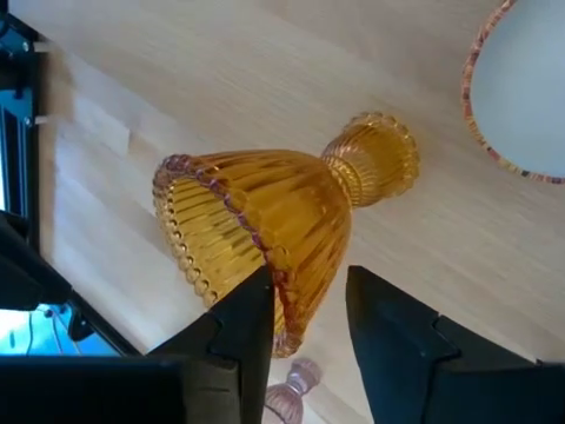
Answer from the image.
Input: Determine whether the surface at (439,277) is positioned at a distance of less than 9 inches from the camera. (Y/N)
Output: Y
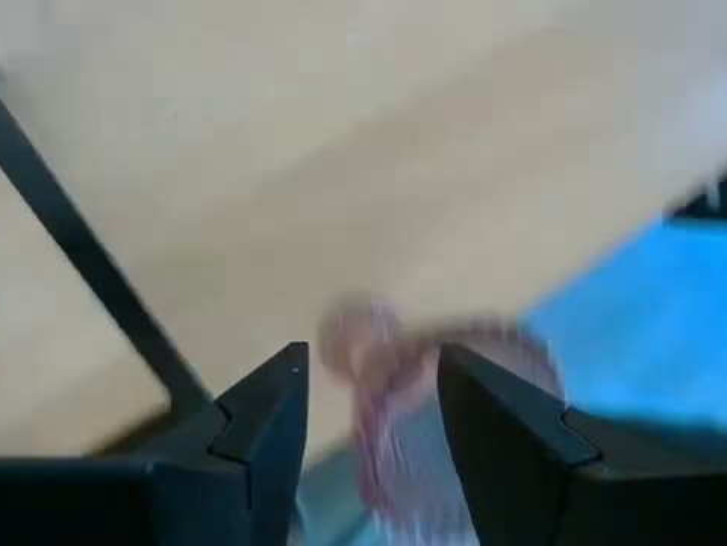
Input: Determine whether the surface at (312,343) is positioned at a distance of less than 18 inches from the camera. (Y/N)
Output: Y
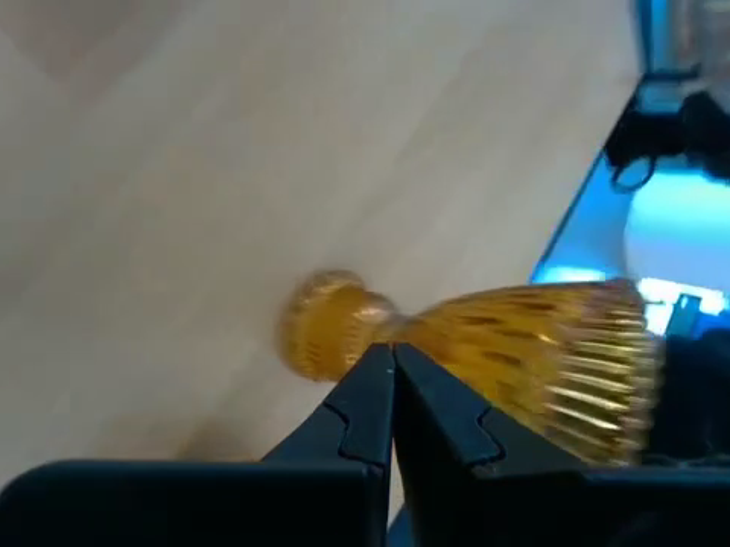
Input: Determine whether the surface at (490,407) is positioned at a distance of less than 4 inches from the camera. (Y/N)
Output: Y
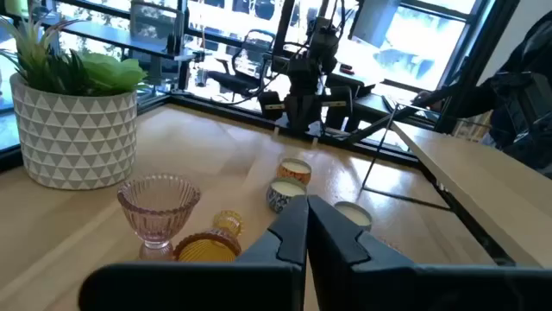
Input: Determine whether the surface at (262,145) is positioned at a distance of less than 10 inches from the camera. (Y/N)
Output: N
